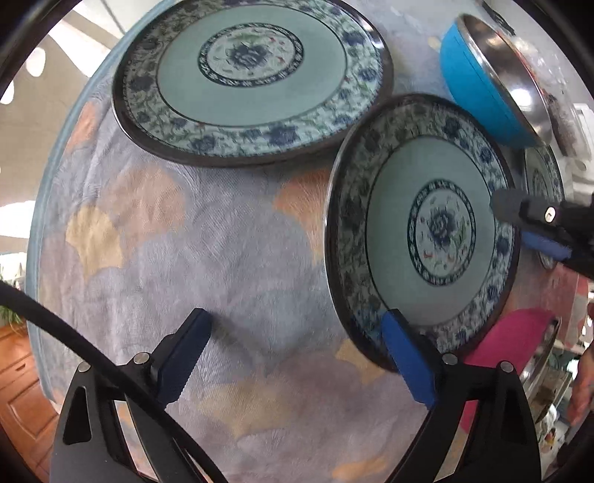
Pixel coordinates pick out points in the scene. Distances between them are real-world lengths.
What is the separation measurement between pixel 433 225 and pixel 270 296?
0.379ft

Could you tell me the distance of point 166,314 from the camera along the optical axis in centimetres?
11.7

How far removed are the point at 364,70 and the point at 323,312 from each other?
162 millimetres

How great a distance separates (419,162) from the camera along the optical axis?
0.412 feet

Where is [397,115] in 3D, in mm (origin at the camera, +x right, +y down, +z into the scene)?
(63, -79, 110)

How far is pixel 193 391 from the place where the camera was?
0.121m

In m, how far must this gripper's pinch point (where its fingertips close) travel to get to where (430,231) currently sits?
0.103

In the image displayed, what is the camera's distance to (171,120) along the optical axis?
0.105 m

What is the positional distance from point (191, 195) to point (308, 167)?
0.068 meters

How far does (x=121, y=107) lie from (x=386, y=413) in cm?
28.7

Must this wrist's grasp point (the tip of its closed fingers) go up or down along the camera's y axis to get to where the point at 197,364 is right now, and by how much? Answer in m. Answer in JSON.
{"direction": "down", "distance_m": 0.039}

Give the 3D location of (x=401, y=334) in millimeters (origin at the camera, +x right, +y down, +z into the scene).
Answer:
(49, 39, 90)

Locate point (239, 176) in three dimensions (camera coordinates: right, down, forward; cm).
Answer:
(-2.9, -3.9, 11.8)

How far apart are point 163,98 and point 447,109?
0.192m

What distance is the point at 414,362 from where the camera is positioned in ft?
0.238

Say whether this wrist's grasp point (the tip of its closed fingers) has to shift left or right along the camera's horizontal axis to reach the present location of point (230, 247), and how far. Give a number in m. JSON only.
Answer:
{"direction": "left", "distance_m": 0.034}

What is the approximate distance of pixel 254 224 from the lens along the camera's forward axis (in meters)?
0.122

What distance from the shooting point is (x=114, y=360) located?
0.361ft

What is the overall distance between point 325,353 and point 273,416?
0.063 metres

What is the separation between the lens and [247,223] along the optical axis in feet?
0.397

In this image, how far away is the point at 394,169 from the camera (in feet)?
0.403

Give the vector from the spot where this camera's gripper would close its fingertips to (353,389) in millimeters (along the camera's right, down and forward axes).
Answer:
(43, 64, 2)
